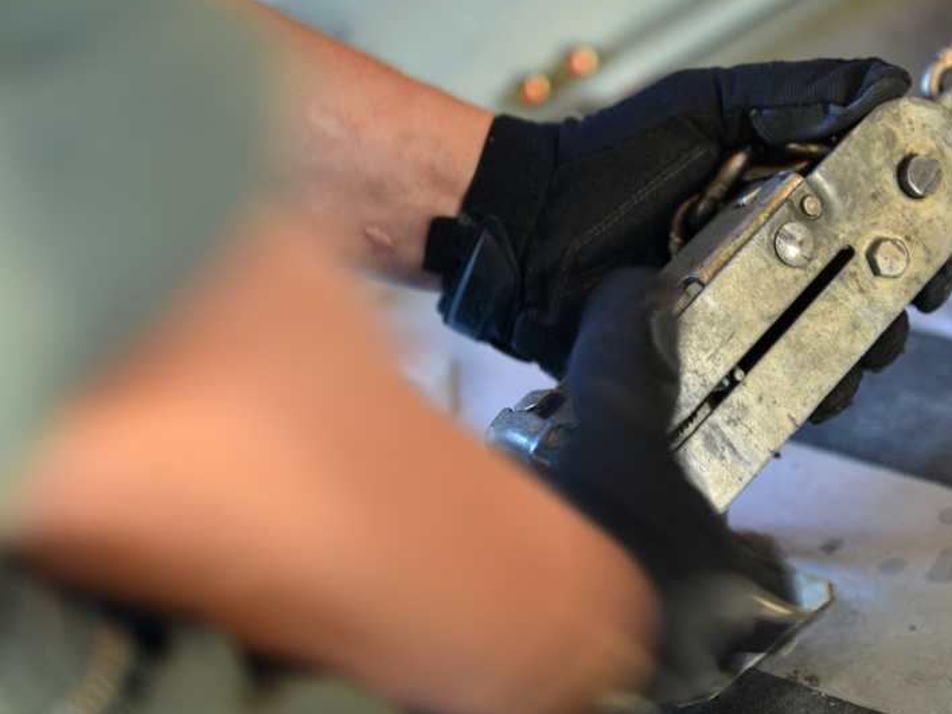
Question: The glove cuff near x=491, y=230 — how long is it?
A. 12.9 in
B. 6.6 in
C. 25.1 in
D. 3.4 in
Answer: D

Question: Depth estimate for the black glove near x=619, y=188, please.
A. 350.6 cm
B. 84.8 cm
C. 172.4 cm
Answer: B

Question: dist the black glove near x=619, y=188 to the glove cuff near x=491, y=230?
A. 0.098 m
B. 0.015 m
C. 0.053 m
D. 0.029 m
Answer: C

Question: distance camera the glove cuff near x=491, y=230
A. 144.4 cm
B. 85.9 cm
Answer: B

